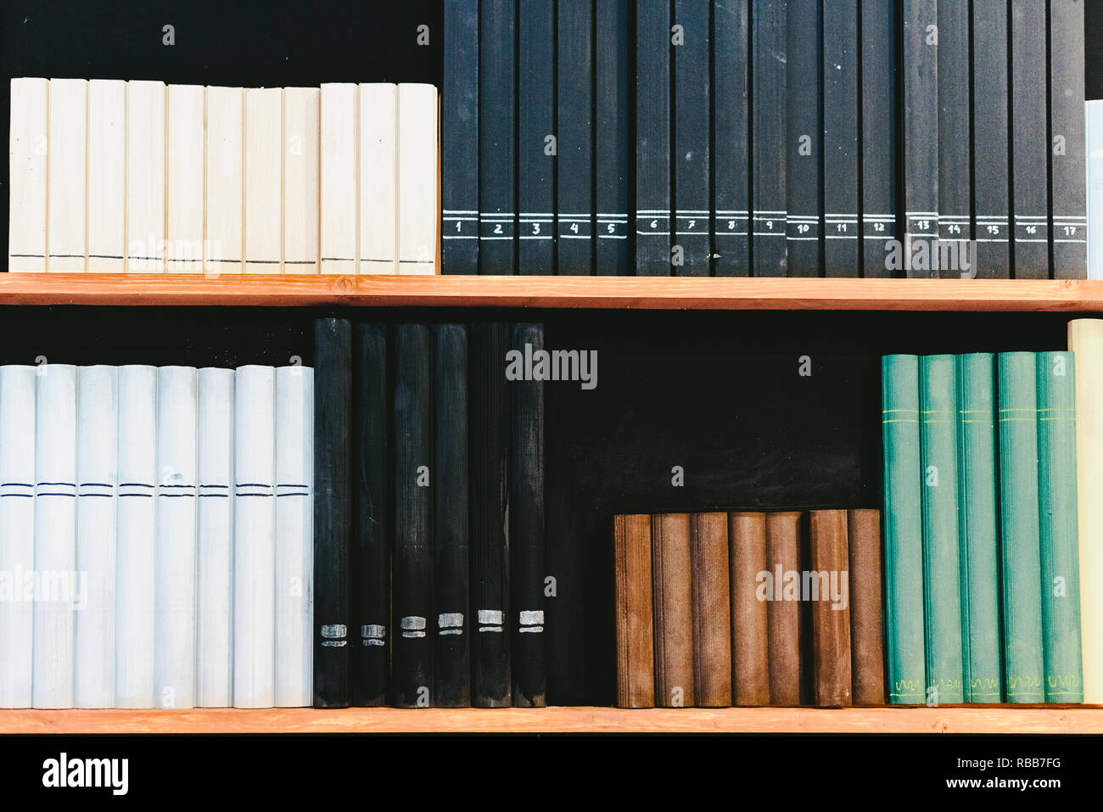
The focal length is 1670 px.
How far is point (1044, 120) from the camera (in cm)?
120.0
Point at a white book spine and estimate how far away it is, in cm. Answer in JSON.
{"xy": [95, 532], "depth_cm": 115.8}
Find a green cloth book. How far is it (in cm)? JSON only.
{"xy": [901, 528], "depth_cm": 119.2}
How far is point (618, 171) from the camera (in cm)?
119.0
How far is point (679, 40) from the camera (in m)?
1.193
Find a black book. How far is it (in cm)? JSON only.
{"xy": [331, 511], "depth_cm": 116.2}
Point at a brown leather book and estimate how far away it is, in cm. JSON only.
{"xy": [865, 607], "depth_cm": 118.8}
